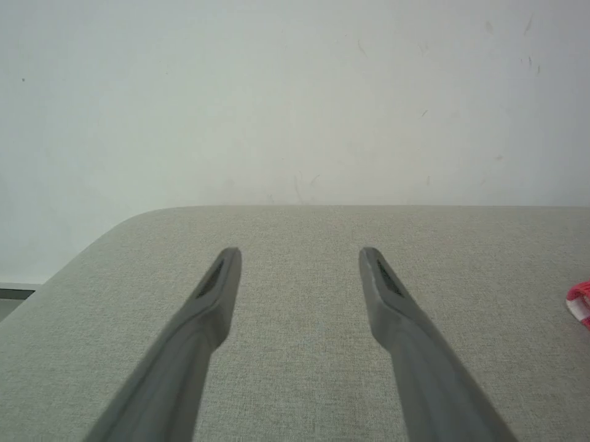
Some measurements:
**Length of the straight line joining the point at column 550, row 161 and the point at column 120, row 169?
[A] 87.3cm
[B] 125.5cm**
A

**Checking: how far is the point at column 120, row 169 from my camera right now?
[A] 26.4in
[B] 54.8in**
A

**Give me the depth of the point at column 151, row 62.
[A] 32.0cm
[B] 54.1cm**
B

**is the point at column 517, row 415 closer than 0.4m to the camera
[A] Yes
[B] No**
A

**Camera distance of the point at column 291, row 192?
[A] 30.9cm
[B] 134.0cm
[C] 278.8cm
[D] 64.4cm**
D

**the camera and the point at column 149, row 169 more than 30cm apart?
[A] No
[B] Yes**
B

